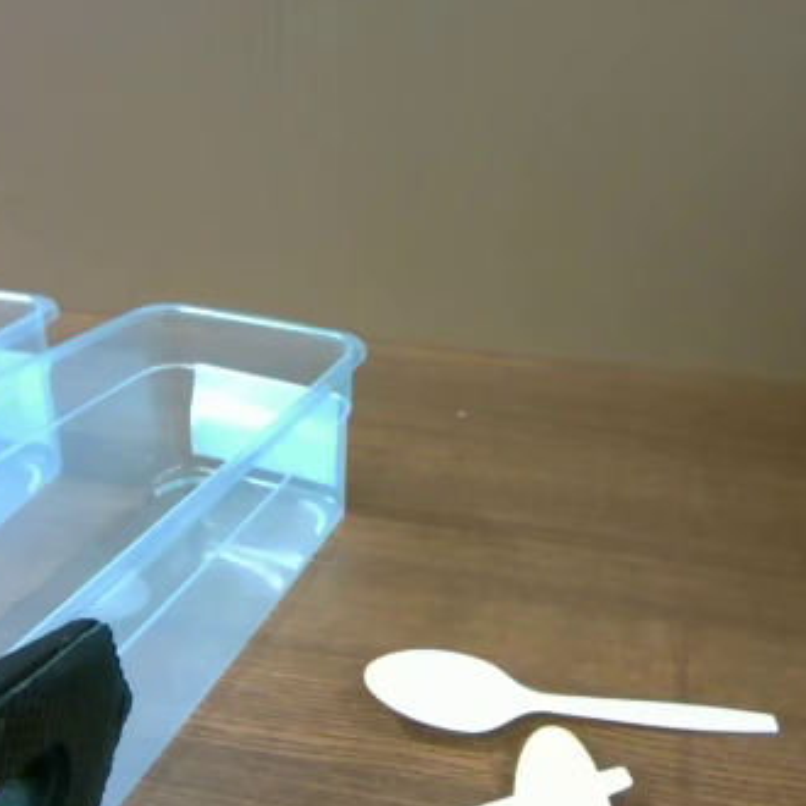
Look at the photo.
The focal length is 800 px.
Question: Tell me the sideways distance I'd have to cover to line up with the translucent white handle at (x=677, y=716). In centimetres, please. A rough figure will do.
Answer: 7 centimetres to the right

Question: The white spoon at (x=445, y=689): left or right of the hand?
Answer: left

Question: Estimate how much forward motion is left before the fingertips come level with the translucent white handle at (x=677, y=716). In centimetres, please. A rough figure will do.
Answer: 16 centimetres

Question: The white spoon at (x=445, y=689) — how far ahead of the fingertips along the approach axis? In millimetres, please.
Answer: 159 millimetres

